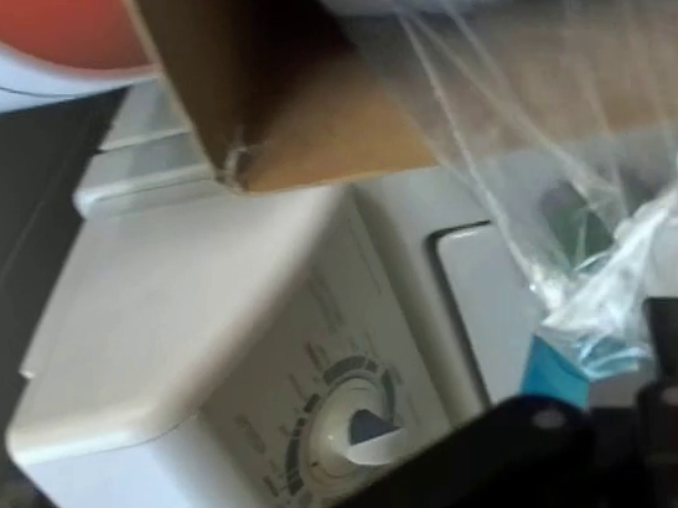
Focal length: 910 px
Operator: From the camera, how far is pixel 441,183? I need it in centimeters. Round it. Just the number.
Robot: 53
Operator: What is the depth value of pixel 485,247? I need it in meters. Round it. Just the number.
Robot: 0.56
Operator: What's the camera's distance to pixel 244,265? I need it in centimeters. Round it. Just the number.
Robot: 47
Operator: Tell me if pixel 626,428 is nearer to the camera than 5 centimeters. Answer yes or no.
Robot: No.
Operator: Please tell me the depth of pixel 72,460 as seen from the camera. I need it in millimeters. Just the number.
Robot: 415
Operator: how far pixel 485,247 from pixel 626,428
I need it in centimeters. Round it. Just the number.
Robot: 45
